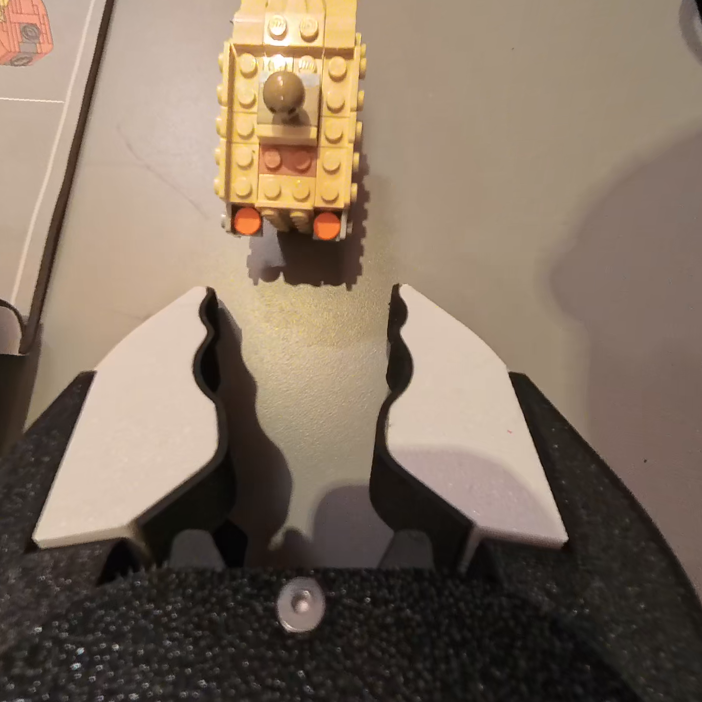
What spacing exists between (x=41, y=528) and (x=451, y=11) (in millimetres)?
219

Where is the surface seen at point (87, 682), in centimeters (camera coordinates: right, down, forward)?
(-2.8, 3.4, 4.3)

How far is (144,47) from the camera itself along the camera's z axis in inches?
6.11

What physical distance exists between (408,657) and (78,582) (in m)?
0.042

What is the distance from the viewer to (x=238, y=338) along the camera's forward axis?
0.463 feet

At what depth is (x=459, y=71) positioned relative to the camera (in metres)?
0.164

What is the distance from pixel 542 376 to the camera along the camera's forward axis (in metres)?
0.148

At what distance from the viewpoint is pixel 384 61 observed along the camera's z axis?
162 mm

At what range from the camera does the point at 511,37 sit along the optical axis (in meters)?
0.168

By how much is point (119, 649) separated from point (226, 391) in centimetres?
9.7

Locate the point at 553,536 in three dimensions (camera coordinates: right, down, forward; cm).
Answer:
(2.9, 2.7, 6.6)

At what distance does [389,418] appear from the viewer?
81 mm

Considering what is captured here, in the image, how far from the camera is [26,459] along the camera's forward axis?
66 millimetres

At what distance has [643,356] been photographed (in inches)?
5.95

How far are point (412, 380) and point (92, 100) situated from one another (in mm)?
171

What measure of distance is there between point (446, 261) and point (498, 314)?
0.026 metres

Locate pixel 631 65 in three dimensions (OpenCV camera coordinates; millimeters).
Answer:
(110, -115, 169)
